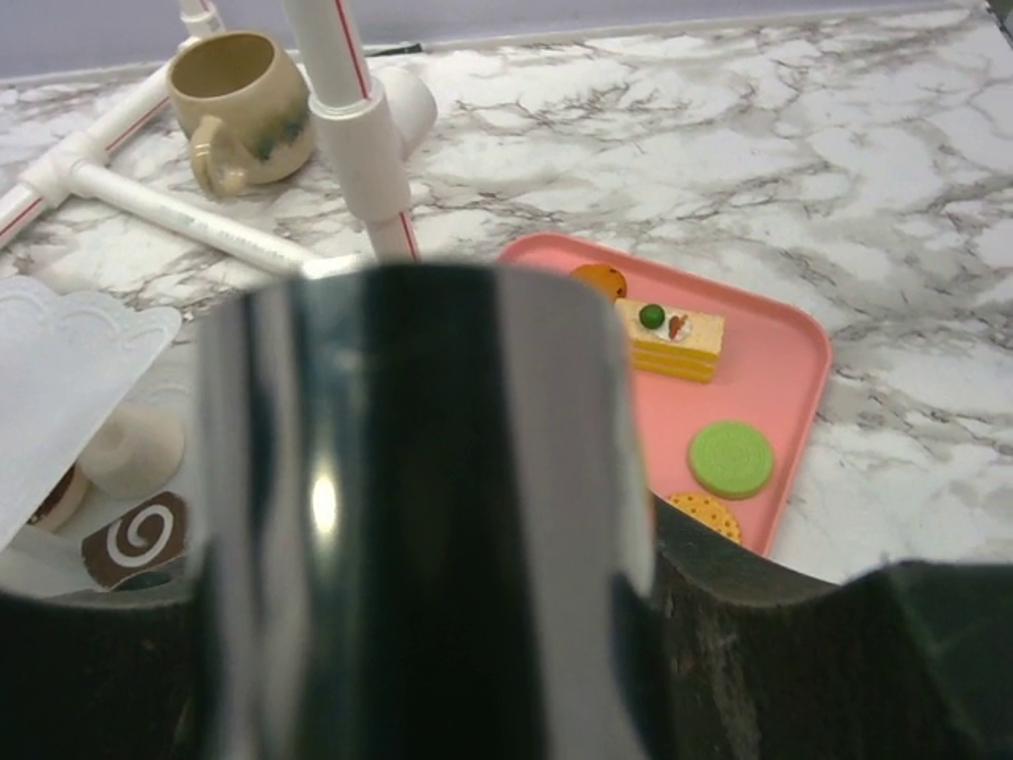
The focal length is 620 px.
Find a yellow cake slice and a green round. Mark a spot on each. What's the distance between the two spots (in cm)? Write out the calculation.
Yellow cake slice: pixel (681, 347), depth ≈ 34.9 cm
Green round: pixel (730, 452), depth ≈ 34.3 cm
Gap across the image ≈ 6.4 cm
Depth gap = 34.9 - 34.3 = 0.6 cm
Distance = sqrt(gap across the image^2 + depth gap^2) = sqrt(6.4^2 + 0.6^2) = 6.4 cm
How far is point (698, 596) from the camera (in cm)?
7.3
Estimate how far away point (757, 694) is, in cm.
6.0
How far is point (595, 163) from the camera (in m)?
0.48
